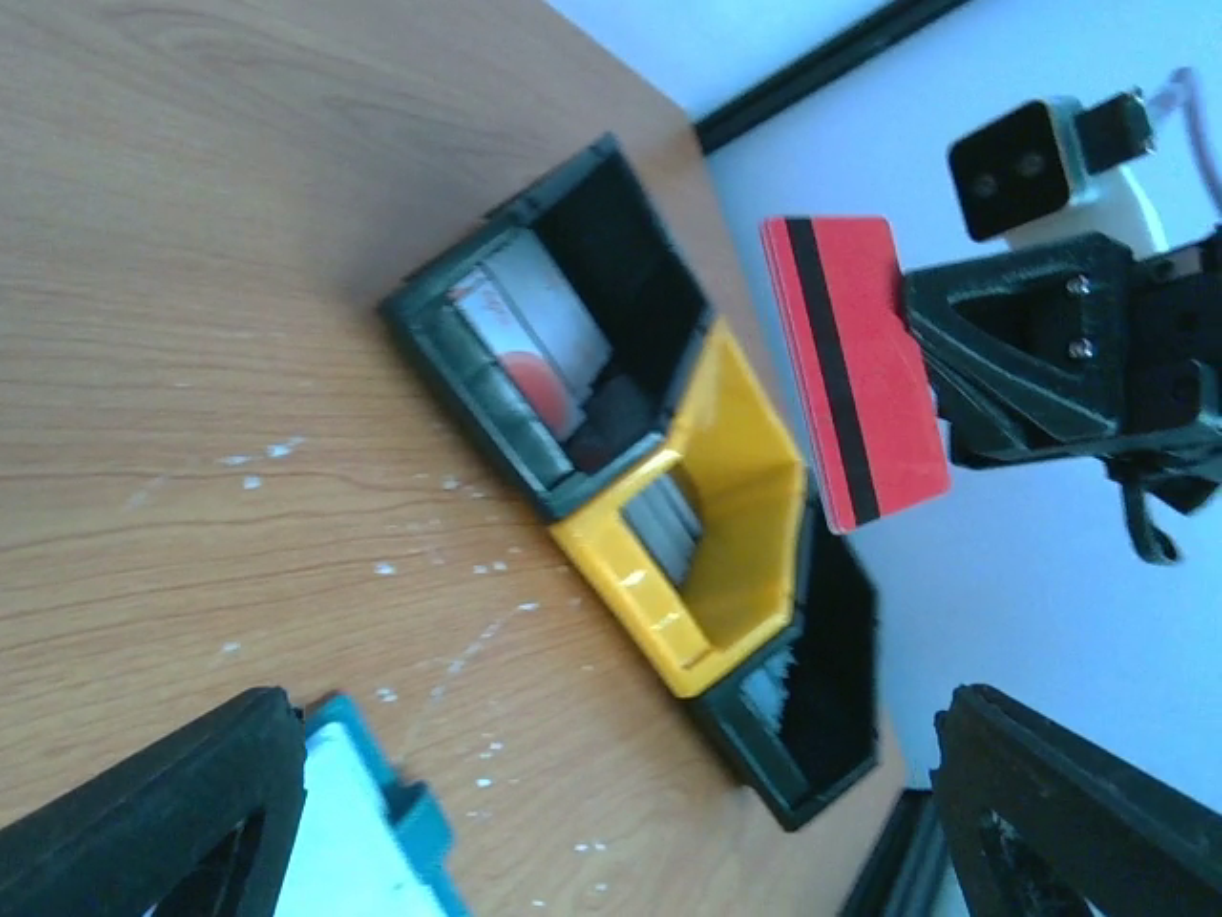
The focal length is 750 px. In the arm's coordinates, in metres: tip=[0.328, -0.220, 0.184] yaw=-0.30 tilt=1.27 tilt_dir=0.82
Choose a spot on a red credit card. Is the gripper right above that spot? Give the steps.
Red credit card: at (863, 383)
Going straight down, the gripper lands at: (44, 843)
Offset right in the image: about 0.088 m
Offset up in the image: about 0.109 m
Image right, in the arm's axes = (cos(yaw), sin(yaw)) = (cos(-0.30), sin(-0.30)) = (0.955, -0.296)
Image up, in the arm's axes = (-sin(yaw), cos(yaw)) = (0.296, 0.955)
Move = offset right * image right + offset up * image up = 0.088 * (0.955, -0.296) + 0.109 * (0.296, 0.955) = (0.116, 0.078) m
Goal = tip + move = (0.328, -0.220) + (0.116, 0.078) = (0.444, -0.142) m
Distance to move = sqrt(0.116^2 + 0.078^2) = 0.140 m
Lined up (within 0.02 m)? 0.140 >= 0.02, so no
